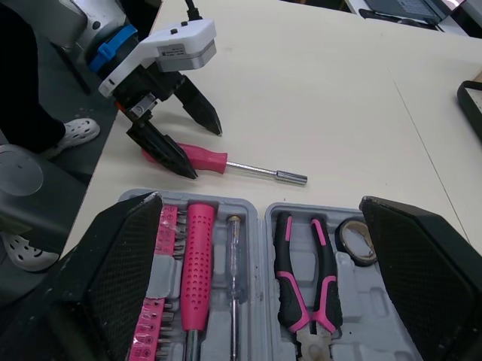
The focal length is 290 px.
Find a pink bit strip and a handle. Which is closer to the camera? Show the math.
Pink bit strip: at (147, 327), depth ~ 19.6 cm
Handle: at (294, 316), depth ~ 21.7 cm
Comparison: 19.6 < 21.7
Answer: pink bit strip
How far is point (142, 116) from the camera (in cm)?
25.9
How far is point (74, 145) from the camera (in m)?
1.12
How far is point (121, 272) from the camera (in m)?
0.07
